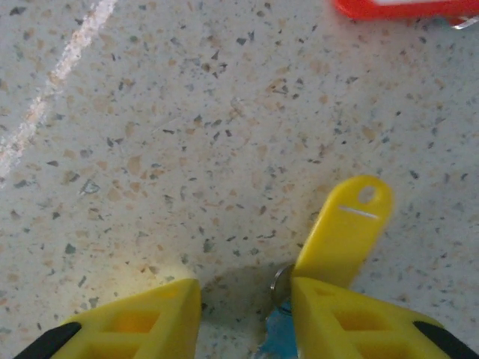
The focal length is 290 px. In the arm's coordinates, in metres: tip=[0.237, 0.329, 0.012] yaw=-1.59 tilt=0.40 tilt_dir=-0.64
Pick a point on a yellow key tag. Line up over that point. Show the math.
Yellow key tag: at (346, 224)
Going straight down, the gripper lands at: (242, 286)
Error right in the image ≈ 0.032 m
Error up in the image ≈ 0.021 m
Image right, in the arm's axes = (cos(yaw), sin(yaw)) = (cos(-1.59), sin(-1.59)) = (-0.019, -1.000)
Image up, in the arm's axes = (-sin(yaw), cos(yaw)) = (1.000, -0.019)
Move = error right · image right + error up · image up = 0.032 · (-0.019, -1.000) + 0.021 · (1.000, -0.019) = (0.020, -0.032) m
New position = tip + move = (0.237, 0.329) + (0.020, -0.032) = (0.257, 0.297) m
Distance to move = √(0.020² + (-0.032)²) = 0.038 m
Lined up to begin with (within 0.02 m)? 0.038 ≥ 0.02, so no
